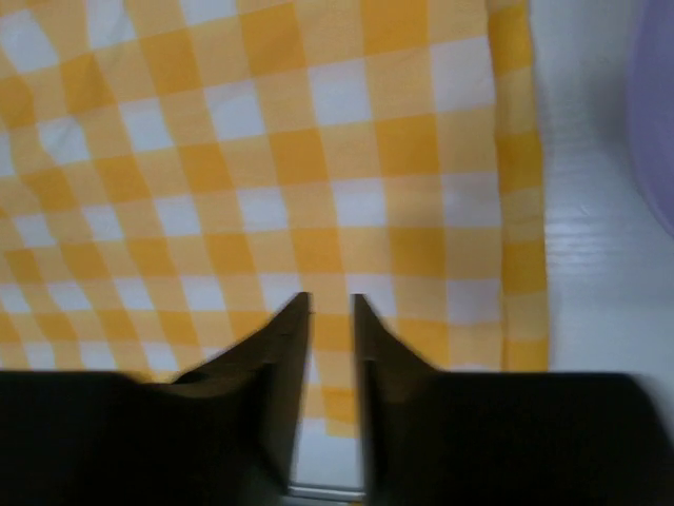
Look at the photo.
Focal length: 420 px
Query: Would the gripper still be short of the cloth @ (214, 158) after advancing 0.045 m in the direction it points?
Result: yep
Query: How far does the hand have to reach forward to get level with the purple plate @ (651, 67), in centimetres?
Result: about 7.0 cm
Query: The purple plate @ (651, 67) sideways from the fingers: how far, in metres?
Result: right: 0.120 m
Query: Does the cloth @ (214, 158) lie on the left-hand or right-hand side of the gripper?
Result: left
